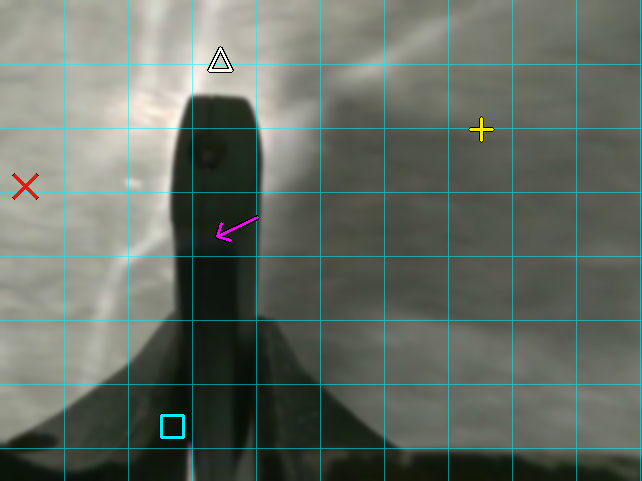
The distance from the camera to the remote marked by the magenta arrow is 0.08 m.
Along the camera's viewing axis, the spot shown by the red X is 0.17 m out.
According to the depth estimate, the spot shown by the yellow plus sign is 0.14 m from the camera.
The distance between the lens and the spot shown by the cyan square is 0.09 m.
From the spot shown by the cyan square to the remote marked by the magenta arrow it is 0.03 m.
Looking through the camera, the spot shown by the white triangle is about 0.14 m away.
